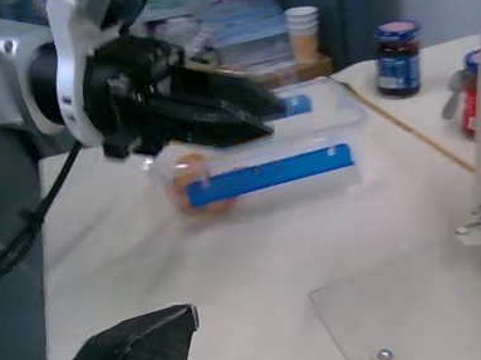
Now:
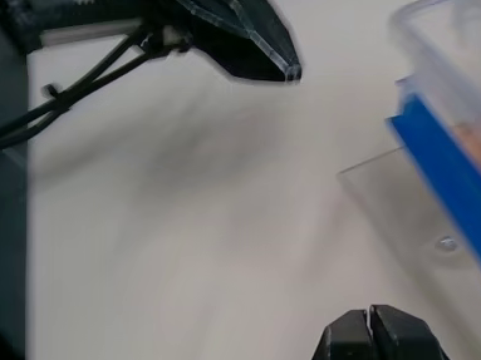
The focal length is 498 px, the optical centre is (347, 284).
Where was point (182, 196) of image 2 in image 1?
hidden
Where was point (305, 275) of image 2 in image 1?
out of view
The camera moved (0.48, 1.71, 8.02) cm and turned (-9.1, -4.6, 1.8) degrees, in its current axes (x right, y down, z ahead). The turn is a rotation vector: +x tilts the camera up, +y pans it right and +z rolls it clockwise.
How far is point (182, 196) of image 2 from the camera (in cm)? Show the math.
Match in image 1: hidden, so can't triangulate
Depth by eye ≈ 28.9 cm
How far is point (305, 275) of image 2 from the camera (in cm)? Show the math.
Match in image 1: out of view, so can't triangulate
Depth by eye ≈ 23.3 cm
